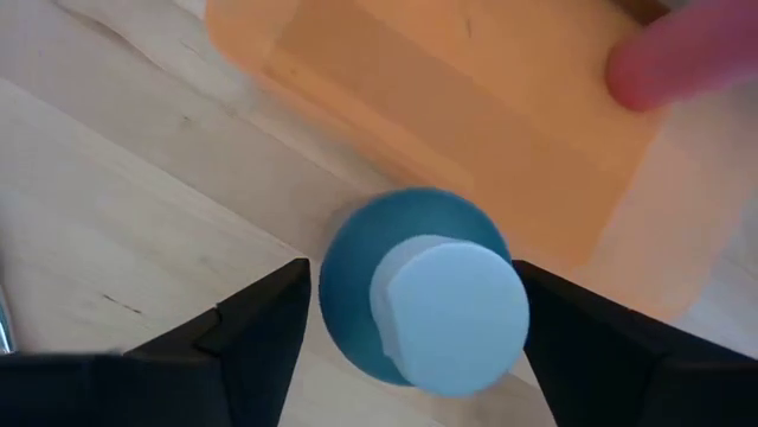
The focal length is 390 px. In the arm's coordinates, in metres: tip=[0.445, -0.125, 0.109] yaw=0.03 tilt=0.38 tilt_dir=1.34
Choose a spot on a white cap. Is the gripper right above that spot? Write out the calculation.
White cap: pixel (450, 313)
Spot straight below the gripper: (414, 275)
Gap right in the image ≈ 0.001 m
Gap up in the image ≈ -0.002 m
Image right, in the arm's axes = (cos(yaw), sin(yaw)) = (cos(0.03), sin(0.03)) = (1.000, 0.030)
Image up, in the arm's axes = (-sin(yaw), cos(yaw)) = (-0.030, 1.000)
Move = gap right * image right + gap up * image up = 0.001 * (1.000, 0.030) + (-0.002) * (-0.030, 1.000) = (0.001, -0.002) m
Goal = tip + move = (0.445, -0.125) + (0.001, -0.002) = (0.446, -0.127) m
Length of the move = sqrt(0.001^2 + (-0.002)^2) = 0.002 m
Lined up (within 0.02 m)? 0.002 < 0.02, so yes
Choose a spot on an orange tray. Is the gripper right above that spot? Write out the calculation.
Orange tray: pixel (474, 108)
Spot straight below the gripper: (414, 275)
Gap right in the image ≈ 0.062 m
Gap up in the image ≈ 0.083 m
Image right, in the arm's axes = (cos(yaw), sin(yaw)) = (cos(0.03), sin(0.03)) = (1.000, 0.030)
Image up, in the arm's axes = (-sin(yaw), cos(yaw)) = (-0.030, 1.000)
Move = gap right * image right + gap up * image up = 0.062 * (1.000, 0.030) + 0.083 * (-0.030, 1.000) = (0.060, 0.085) m
Goal = tip + move = (0.445, -0.125) + (0.060, 0.085) = (0.505, -0.040) m
Length of the move = sqrt(0.060^2 + 0.085^2) = 0.104 m
Lined up (within 0.02 m)? 0.104 >= 0.02, so no
